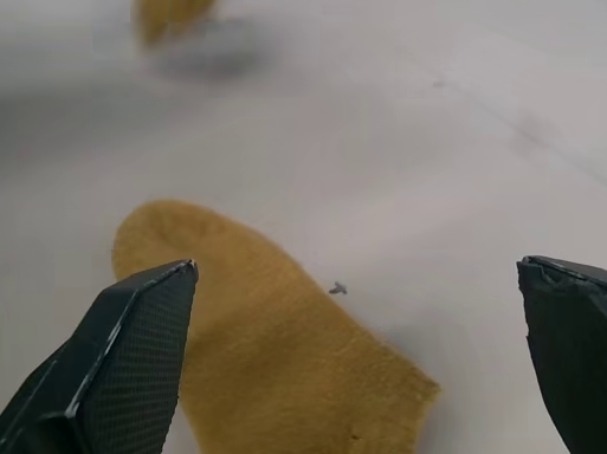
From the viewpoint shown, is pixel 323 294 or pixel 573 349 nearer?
pixel 573 349

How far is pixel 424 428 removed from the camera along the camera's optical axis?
0.161 meters

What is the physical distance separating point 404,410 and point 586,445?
9.4 cm

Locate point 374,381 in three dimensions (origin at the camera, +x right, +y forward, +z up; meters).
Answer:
(0.026, 0.167, -0.056)

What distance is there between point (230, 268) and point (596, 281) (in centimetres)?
14.9

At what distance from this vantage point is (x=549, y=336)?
0.083 metres

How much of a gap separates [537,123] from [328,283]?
0.737 ft

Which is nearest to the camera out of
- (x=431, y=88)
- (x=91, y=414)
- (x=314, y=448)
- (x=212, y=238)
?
(x=91, y=414)

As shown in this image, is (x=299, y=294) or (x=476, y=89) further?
(x=476, y=89)

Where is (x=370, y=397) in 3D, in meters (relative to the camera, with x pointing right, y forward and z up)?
(0.024, 0.162, -0.060)

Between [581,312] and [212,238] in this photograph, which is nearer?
[581,312]

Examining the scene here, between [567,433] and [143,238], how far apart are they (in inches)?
6.88

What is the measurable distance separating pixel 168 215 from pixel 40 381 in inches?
6.15

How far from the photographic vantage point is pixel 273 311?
7.41 inches

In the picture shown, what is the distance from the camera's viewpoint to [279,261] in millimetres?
207

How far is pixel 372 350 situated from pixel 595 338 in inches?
4.51

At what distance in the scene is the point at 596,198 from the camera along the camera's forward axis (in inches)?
11.19

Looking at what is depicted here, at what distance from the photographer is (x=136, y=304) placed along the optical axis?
7.4 cm

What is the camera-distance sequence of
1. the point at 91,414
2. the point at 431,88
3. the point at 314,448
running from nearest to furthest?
the point at 91,414, the point at 314,448, the point at 431,88

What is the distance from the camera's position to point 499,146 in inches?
12.10

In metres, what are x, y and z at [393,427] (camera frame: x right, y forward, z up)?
(0.030, 0.155, -0.067)

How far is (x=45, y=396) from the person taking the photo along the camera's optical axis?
2.32 inches

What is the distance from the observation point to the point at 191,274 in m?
0.101
